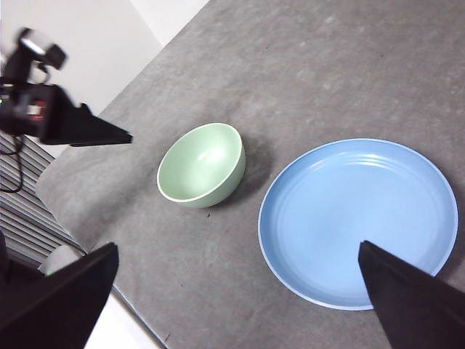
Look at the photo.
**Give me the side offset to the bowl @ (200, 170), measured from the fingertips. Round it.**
Left 6 cm.

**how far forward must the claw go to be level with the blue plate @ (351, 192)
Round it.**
24 cm.

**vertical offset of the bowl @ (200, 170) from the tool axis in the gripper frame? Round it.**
Down 11 cm.

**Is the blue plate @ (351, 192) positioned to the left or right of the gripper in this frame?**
Right.

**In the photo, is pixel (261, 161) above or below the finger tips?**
Above.

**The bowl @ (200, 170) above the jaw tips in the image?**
Yes.

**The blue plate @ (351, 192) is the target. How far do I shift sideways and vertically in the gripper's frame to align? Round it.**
Right 13 cm, down 9 cm.

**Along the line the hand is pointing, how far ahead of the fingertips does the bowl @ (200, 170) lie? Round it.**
38 cm.

